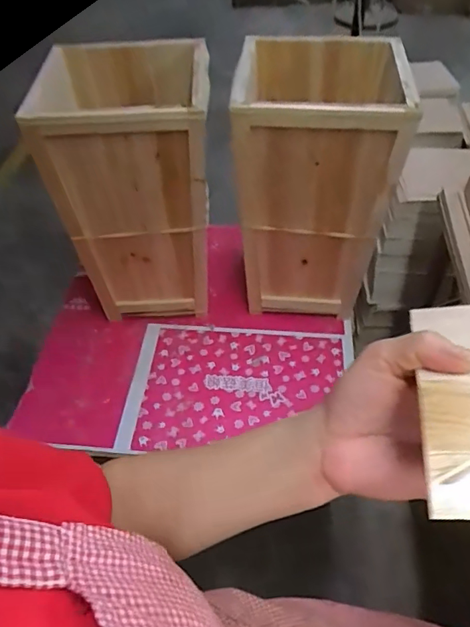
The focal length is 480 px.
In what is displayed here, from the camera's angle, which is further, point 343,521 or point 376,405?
point 343,521

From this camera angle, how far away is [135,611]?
0.230 m

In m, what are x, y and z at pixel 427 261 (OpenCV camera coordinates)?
(0.420, -0.113, 1.045)

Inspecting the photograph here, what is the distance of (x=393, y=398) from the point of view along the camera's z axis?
0.291 m

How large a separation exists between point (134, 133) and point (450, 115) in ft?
2.905

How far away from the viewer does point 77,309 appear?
1012 mm

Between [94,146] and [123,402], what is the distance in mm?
440

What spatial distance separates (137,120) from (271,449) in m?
0.496

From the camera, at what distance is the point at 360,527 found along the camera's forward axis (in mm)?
1081

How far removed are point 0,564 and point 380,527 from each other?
3.358 feet

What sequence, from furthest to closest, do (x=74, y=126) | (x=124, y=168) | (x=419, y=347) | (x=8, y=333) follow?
(x=8, y=333) → (x=124, y=168) → (x=74, y=126) → (x=419, y=347)

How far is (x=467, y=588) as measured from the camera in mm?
1015

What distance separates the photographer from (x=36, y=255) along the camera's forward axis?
1.740 m

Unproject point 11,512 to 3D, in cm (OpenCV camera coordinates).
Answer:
(-10.9, 9.7, 23.4)

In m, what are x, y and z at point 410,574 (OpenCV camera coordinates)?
(0.387, 0.574, 1.058)

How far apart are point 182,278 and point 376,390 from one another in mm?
640

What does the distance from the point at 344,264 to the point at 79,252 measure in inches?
18.27

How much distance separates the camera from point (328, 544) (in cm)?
109.7

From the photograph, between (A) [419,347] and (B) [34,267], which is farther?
(B) [34,267]

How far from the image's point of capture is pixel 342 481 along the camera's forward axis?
294 millimetres

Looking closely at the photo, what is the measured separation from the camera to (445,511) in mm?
182

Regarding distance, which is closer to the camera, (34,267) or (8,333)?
(8,333)

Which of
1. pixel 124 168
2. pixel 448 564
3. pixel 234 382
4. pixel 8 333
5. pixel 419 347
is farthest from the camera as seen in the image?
pixel 8 333
